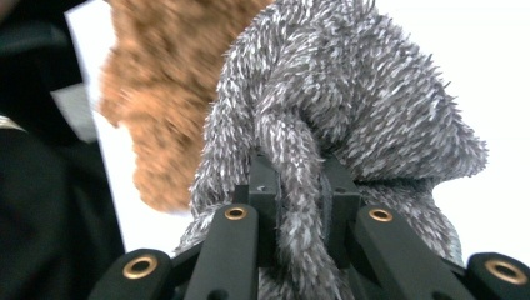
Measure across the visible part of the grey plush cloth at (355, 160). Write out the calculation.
Real size ≈ 8.5 cm
Opposite edges: (206, 123), (440, 181)
Size in pixels = √((440 - 206)² + (181 - 123)²) = 241 px
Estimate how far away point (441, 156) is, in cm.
8.6
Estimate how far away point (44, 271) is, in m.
0.245
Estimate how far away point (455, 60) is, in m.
0.253
